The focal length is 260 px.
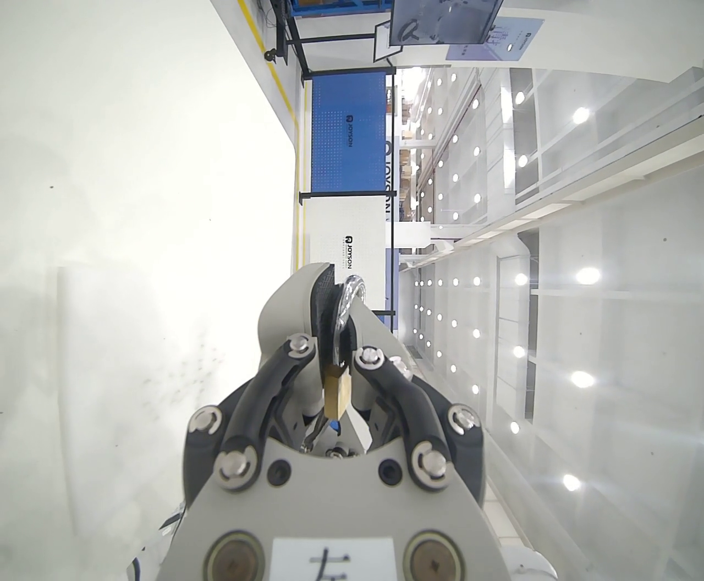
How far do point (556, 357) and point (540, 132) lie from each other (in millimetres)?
6116

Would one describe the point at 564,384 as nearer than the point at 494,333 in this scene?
Yes

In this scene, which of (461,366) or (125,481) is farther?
(461,366)

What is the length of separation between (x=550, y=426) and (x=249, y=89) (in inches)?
362.13

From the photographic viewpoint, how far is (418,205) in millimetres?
10280

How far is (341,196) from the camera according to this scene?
3.04 metres

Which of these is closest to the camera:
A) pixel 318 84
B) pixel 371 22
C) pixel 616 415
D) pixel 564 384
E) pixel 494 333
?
pixel 371 22

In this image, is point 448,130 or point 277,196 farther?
point 448,130

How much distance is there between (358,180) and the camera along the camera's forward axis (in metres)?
3.00

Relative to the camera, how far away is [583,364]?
591.4cm

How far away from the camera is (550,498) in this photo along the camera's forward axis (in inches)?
244.89

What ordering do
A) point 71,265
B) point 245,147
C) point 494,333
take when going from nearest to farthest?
point 71,265
point 245,147
point 494,333

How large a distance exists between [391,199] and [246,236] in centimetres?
281.0

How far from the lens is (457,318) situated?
10.02 metres

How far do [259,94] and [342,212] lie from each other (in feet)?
8.78

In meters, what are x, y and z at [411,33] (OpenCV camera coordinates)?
(0.550, -2.049, 1.980)

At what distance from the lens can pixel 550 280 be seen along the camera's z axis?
274.02 inches

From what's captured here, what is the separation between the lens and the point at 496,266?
28.630 feet

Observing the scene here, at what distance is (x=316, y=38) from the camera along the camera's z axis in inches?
94.28

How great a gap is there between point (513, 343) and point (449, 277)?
11.702ft

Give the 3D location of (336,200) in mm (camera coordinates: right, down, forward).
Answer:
(-67, -1041, 3048)

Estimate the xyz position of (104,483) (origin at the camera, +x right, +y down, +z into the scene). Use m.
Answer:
(-0.194, 0.158, 0.197)

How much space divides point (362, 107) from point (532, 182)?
680.8cm
